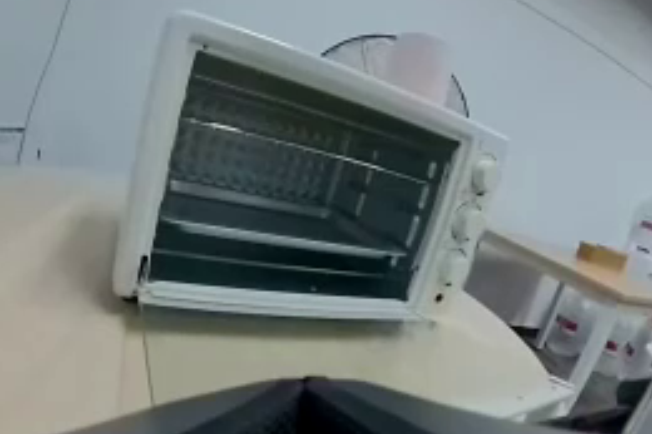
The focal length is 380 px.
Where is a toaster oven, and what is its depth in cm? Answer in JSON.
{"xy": [292, 184], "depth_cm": 61.8}
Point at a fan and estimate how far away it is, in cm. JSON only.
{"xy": [364, 51], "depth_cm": 140.4}
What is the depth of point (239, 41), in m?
0.297
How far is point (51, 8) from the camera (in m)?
1.446
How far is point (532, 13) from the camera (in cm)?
193.9
